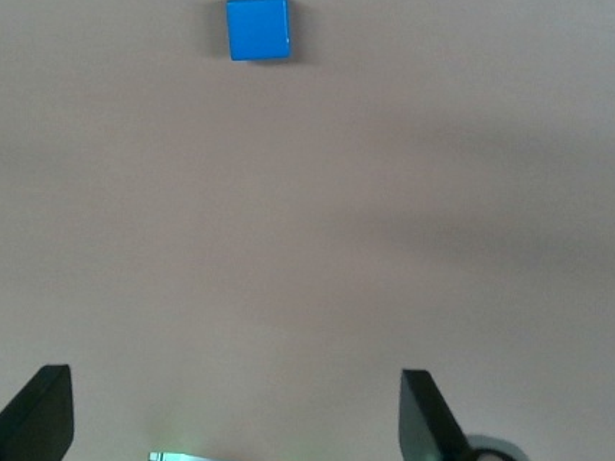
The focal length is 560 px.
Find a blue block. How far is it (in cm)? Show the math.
Location: (259, 28)
Edge pixels: (227, 32), (290, 27)
Span in pixels = √((290 - 227)² + (32 - 27)²) = 63 px
Physical span ≈ 5.3 cm
Distance = focal length × physical span / span in pixels = 560 × 5.3 / 63 = 47.1 cm
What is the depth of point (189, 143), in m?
0.55
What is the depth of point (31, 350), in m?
0.64
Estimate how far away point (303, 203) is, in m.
0.56
